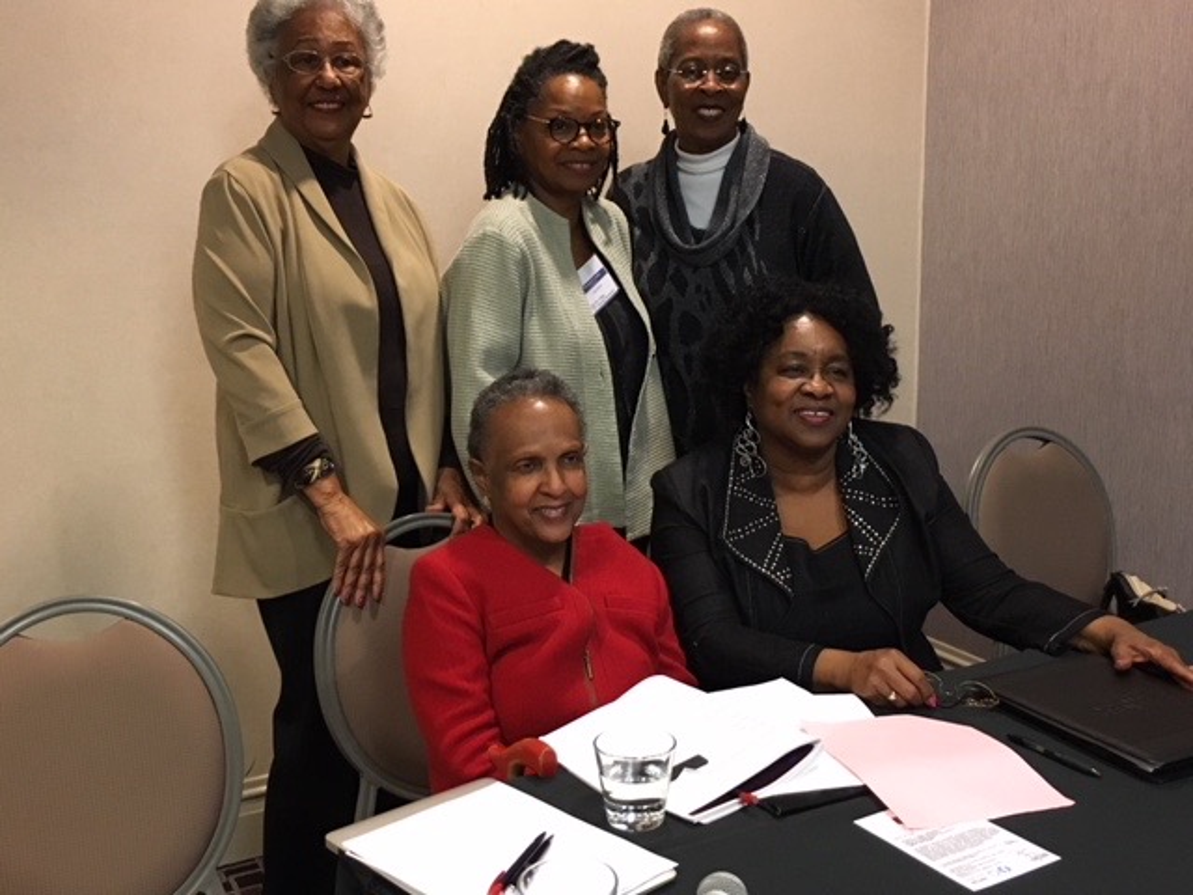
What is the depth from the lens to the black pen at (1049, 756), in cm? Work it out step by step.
Edges: (1007, 735), (1101, 776)
Actual size across the line of sight ≈ 12.4 cm
Size in the image = √((1101 - 1007)² + (776 - 735)²) = 103 px
Focal length ≈ 1200 px
Distance = focal length × actual size / size in the image = 1200 × 12.4 / 103 = 144.5 cm
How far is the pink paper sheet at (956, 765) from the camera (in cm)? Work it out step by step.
Edges: (809, 729), (1072, 805)
Actual size across the line of sight ≈ 31.9 cm
Size in the image = √((1072 - 809)² + (805 - 729)²) = 274 px
Distance = focal length × actual size / size in the image = 1200 × 31.9 / 274 = 139.7 cm
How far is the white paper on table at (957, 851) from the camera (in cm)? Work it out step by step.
Edges: (855, 821), (1059, 859)
Actual size across the line of sight ≈ 21.2 cm
Size in the image = √((1059 - 855)² + (859 - 821)²) = 208 px
Distance = focal length × actual size / size in the image = 1200 × 21.2 / 208 = 122.3 cm
